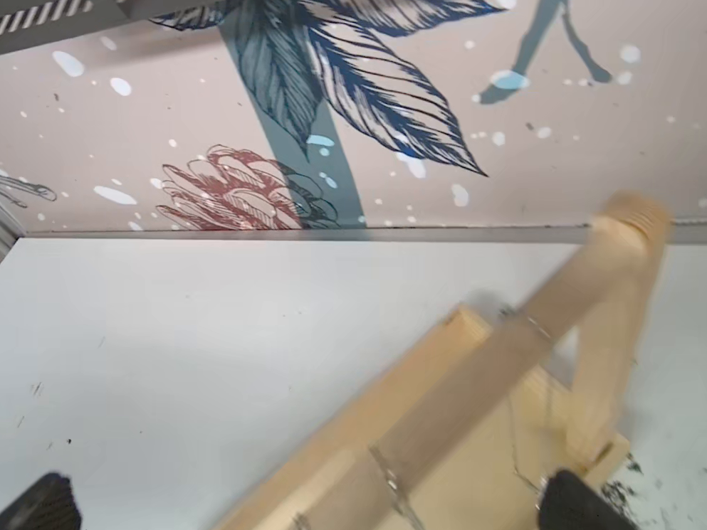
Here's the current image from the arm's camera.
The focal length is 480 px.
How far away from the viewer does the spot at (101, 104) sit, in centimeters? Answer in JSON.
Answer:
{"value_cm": 53}
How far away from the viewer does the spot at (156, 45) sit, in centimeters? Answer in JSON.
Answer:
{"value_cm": 46}
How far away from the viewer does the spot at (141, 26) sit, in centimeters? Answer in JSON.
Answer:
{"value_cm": 44}
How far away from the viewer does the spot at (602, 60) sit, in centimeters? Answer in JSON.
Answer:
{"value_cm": 39}
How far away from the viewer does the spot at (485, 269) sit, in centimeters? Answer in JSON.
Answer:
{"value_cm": 49}
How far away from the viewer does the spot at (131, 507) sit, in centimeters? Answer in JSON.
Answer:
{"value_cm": 44}
